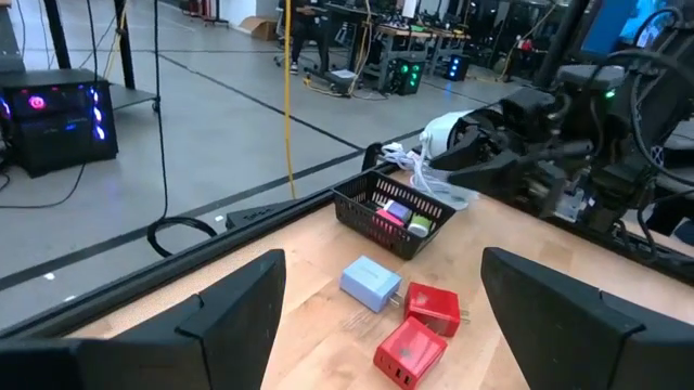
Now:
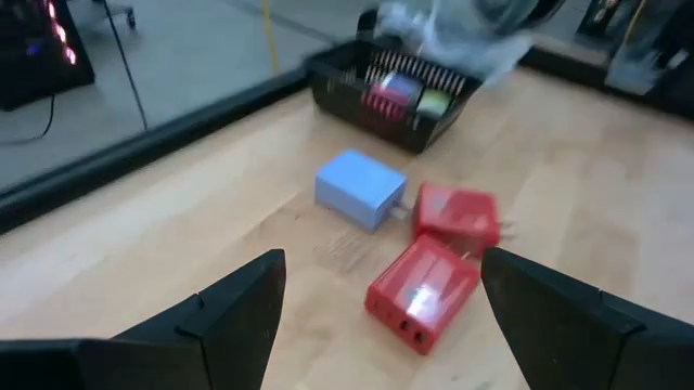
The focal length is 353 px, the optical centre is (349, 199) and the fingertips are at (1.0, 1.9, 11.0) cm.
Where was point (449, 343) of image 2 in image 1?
[425, 387]
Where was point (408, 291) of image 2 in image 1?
[401, 350]
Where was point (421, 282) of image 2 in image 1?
[409, 345]
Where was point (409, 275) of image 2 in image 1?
[401, 340]
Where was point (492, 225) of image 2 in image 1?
[456, 313]
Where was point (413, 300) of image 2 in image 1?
[404, 355]
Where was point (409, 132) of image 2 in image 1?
[403, 245]
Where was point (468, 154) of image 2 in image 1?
[444, 261]
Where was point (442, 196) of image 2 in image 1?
[424, 290]
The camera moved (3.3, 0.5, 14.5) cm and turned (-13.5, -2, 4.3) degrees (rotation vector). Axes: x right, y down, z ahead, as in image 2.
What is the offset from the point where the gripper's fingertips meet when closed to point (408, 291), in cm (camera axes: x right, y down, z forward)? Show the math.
Match in image 1: (401, 350)
Lens distortion: small, but the shift is too small to rely on once the turn is undone
Depth: about 19.4 cm
Right of the camera = (x - centre x) * depth / focal length = (408 - 349) * 19.4 / 353 = 3.2 cm
Down from the camera = (y - centre y) * depth / focal length = (291 - 199) * 19.4 / 353 = 5.1 cm
Offset = (right, down, depth) - fingertips = (3.2, 5.1, 19.4) - (1.0, 1.9, 11.0) = (2.2, 3.2, 8.4) cm
Between the fingers? no
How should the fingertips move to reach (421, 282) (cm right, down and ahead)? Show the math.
Match in image 1: (409, 345)
Lens distortion: small, but the shift is too small to rely on once the turn is undone
Depth: about 19.8 cm
Right of the camera = (x - centre x) * depth / focal length = (421 - 349) * 19.8 / 353 = 4.0 cm
Down from the camera = (y - centre y) * depth / focal length = (282 - 199) * 19.8 / 353 = 4.7 cm
Offset = (right, down, depth) - fingertips = (4.0, 4.7, 19.8) - (1.0, 1.9, 11.0) = (3.0, 2.8, 8.8) cm
Between the fingers? no
